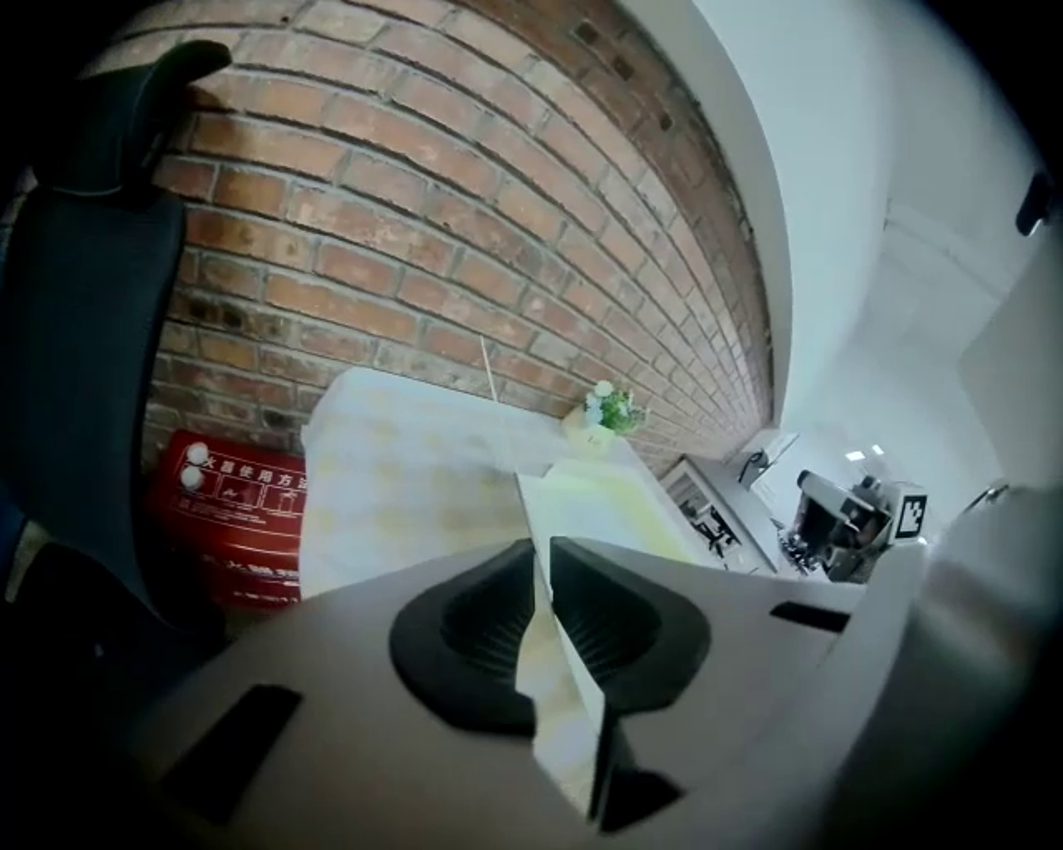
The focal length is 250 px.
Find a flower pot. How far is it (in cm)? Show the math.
Pixel: (592, 440)
Edge pixels: (565, 417), (607, 450)
Size in the image = sqrt((607 - 565)**2 + (450 - 417)**2) = 53 px
Physical size ~ 13.0 cm
Depth = focal length * physical size / size in the image = 250 * 13.0 / 53 = 61.3 cm
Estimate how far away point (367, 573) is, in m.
0.178
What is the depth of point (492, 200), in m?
0.271
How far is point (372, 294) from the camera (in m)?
0.293
